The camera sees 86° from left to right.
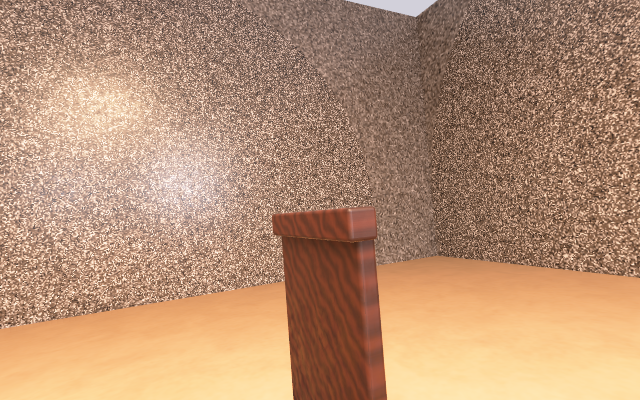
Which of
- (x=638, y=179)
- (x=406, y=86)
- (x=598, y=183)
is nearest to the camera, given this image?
(x=638, y=179)

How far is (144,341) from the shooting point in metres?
2.954

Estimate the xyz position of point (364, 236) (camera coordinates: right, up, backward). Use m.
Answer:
(0.077, -0.063, -0.595)

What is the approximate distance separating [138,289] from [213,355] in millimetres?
2298

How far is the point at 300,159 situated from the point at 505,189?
10.283 feet

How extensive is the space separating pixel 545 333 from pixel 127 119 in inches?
192.73

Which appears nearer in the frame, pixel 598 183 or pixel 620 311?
pixel 620 311

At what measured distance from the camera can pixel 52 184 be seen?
3.978 metres

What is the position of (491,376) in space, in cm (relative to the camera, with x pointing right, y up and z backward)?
(96.4, -99.2, -193.3)

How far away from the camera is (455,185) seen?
19.701ft

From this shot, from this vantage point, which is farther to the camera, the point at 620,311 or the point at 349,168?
the point at 349,168

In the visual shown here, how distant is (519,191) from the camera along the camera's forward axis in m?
4.973

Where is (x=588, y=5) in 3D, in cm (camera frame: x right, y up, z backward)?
(319.1, 231.1, -408.8)

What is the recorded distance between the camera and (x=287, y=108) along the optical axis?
5337 mm

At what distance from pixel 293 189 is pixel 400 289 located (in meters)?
2.194

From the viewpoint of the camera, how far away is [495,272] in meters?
4.630

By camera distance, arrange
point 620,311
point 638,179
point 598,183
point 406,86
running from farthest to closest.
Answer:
point 406,86 → point 598,183 → point 638,179 → point 620,311

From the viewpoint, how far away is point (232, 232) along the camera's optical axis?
4846 mm

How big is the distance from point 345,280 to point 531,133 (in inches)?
202.79

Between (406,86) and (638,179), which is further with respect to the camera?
(406,86)

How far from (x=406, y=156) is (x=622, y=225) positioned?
3228 millimetres

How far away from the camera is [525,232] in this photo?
4926 millimetres

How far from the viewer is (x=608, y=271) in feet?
13.292
